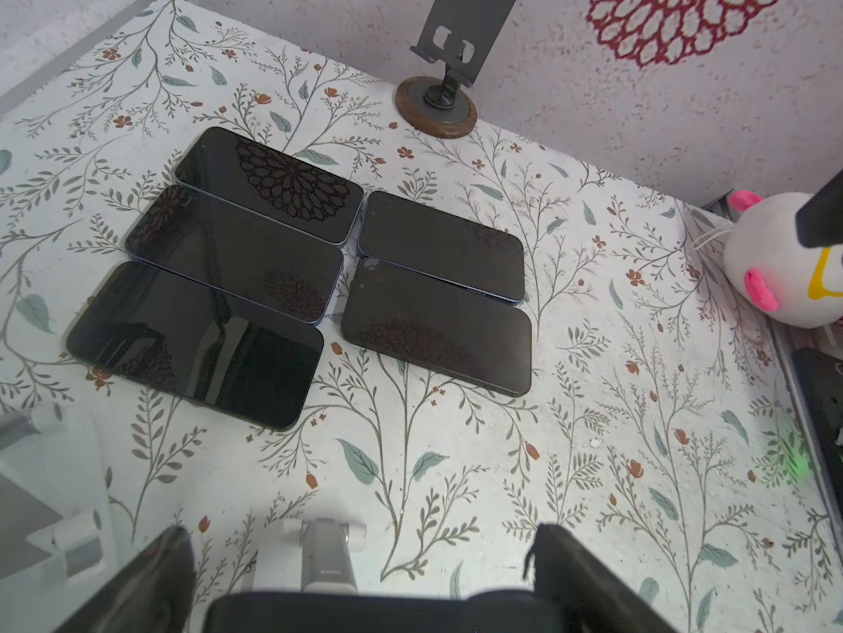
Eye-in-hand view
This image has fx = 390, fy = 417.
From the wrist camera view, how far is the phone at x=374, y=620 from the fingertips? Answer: roughly 0.03 m
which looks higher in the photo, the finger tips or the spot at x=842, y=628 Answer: the finger tips
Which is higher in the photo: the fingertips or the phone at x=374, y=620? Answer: the fingertips
